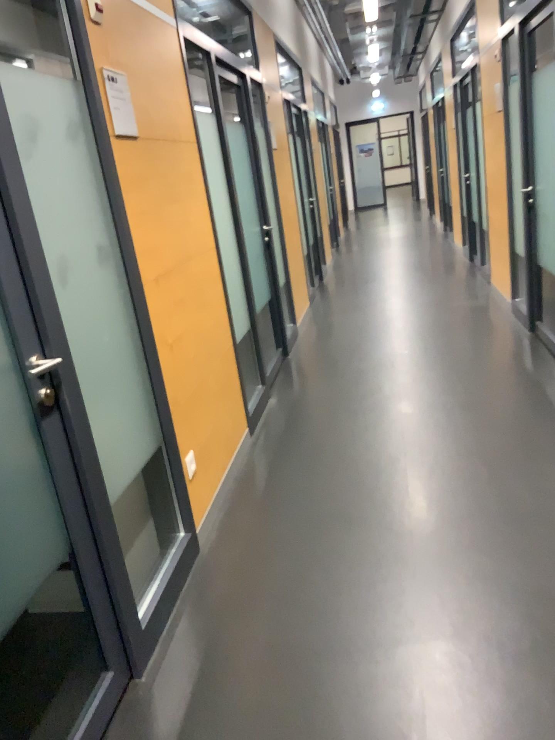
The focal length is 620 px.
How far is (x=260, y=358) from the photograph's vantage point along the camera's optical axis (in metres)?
3.89

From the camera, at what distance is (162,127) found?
2438 mm

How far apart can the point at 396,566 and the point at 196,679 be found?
0.78 meters

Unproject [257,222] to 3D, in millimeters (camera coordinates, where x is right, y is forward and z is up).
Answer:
(-130, 4258, 956)

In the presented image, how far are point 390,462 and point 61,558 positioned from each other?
172cm

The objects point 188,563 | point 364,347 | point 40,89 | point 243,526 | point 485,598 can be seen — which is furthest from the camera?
point 364,347

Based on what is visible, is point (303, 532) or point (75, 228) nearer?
point (75, 228)

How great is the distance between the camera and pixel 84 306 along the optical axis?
69.9 inches

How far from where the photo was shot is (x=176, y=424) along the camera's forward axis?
7.58ft

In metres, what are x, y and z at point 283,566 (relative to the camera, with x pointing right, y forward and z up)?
(0.03, 2.30, -0.76)

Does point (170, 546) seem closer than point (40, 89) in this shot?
No

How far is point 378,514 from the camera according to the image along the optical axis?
2.53 metres

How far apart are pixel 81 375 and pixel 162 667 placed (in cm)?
93

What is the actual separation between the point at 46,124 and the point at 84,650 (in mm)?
1631

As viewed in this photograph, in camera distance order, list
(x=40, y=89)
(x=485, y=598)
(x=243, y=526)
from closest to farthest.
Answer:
(x=40, y=89)
(x=485, y=598)
(x=243, y=526)

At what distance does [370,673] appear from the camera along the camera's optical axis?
68.9 inches

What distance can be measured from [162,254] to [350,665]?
1.53m

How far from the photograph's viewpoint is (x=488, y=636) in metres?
1.81

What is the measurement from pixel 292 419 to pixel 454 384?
1.01m

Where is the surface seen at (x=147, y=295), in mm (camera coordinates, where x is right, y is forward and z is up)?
(-454, 2189, 236)

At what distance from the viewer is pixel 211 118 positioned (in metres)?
3.27

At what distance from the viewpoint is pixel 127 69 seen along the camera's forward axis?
228cm

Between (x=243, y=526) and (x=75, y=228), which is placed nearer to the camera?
(x=75, y=228)
